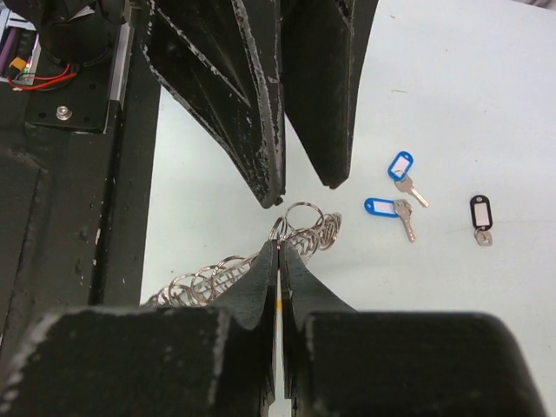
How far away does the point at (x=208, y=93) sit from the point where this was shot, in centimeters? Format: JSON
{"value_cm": 13.2}
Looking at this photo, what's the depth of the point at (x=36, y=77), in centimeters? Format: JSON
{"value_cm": 34.6}
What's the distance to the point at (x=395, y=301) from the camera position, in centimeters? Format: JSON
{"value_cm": 37.2}
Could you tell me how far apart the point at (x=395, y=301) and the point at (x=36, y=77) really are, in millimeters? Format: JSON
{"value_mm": 446}
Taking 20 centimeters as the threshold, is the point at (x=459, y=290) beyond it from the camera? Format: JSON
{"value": true}
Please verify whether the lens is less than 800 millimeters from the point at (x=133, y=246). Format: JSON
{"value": true}
